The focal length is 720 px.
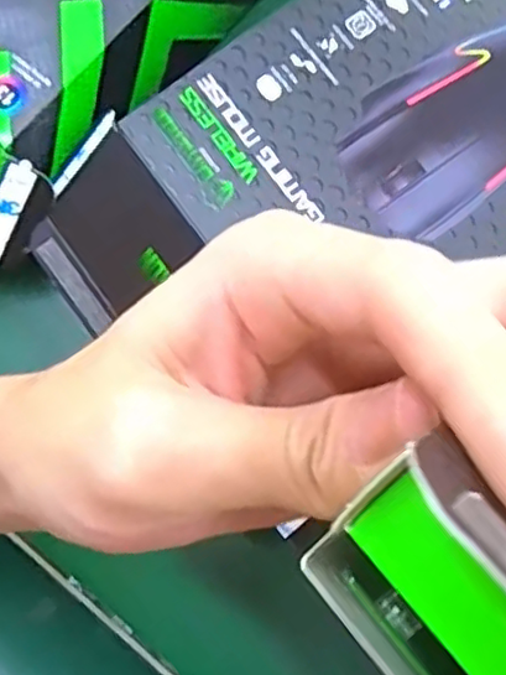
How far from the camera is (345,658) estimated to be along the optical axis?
0.978 feet

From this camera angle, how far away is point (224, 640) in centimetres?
30.7

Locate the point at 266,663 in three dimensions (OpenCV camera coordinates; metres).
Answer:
(0.007, 0.139, 0.303)

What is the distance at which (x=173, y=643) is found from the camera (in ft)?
1.016

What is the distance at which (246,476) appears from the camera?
125mm

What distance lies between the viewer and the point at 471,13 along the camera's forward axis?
29.2cm

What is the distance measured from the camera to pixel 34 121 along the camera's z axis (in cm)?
32.3

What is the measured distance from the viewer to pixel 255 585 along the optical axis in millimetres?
313

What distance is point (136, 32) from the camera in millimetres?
331

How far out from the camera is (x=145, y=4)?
32.6cm
